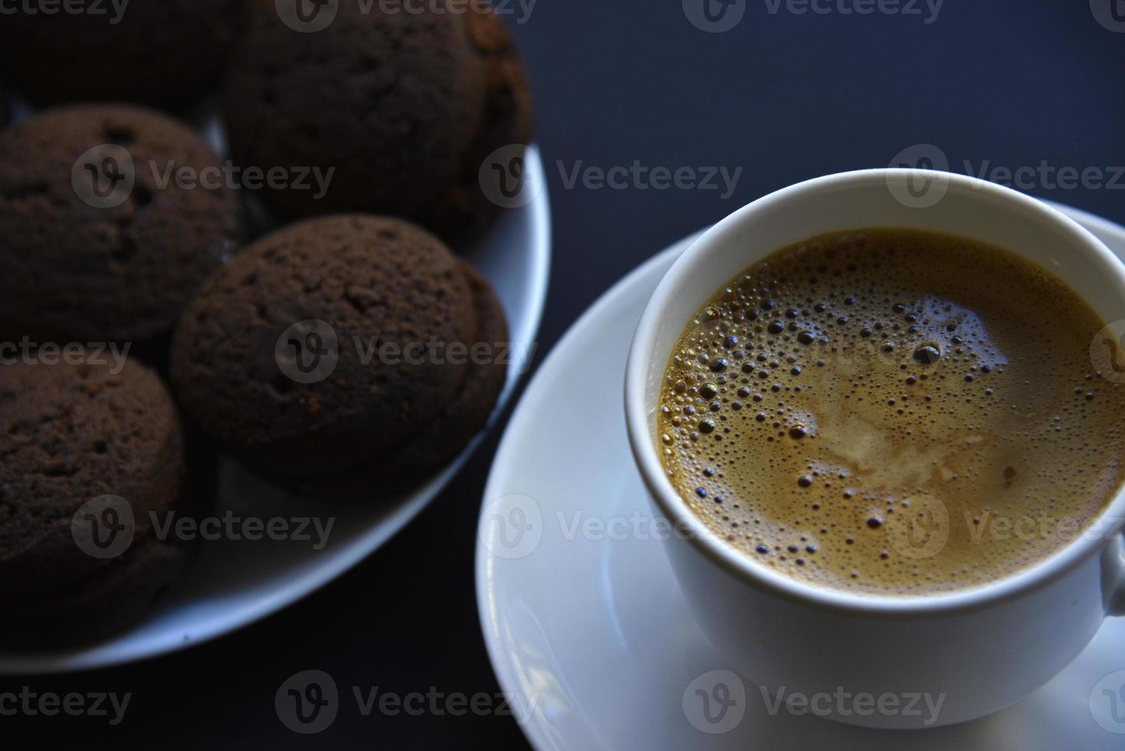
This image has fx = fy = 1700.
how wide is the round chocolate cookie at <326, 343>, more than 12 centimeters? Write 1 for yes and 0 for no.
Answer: 0
